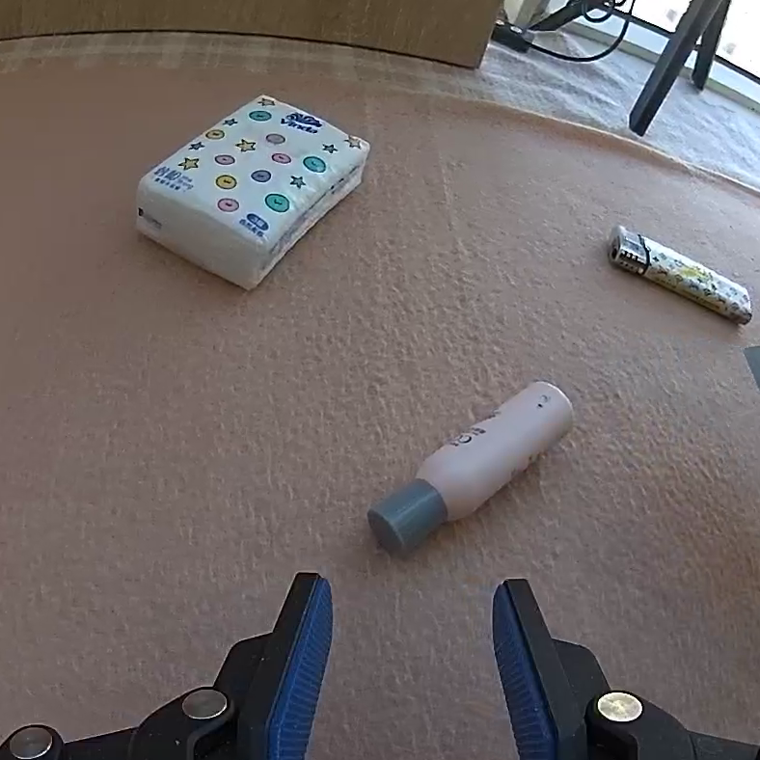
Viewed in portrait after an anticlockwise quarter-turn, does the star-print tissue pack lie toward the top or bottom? bottom
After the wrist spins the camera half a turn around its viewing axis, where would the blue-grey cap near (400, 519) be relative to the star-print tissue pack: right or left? left
